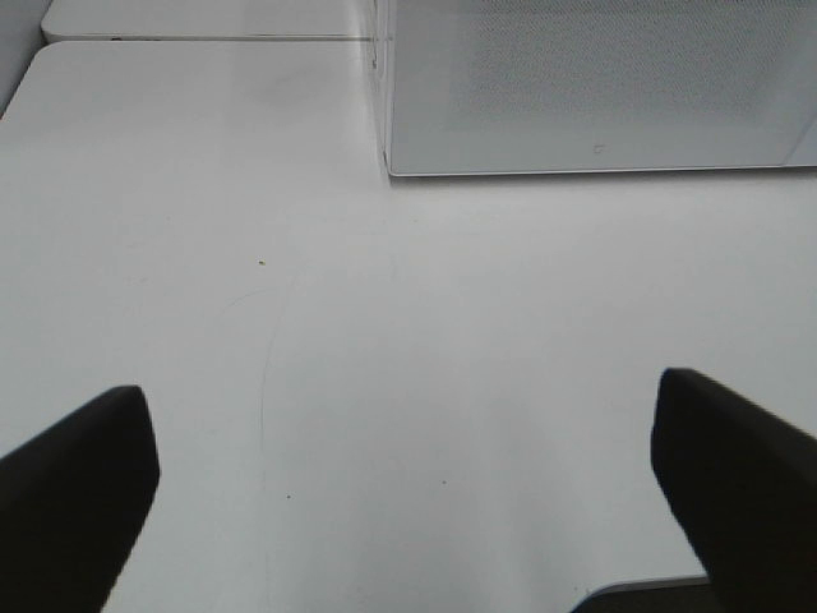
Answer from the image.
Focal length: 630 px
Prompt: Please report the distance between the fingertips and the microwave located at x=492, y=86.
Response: Something like 399mm.

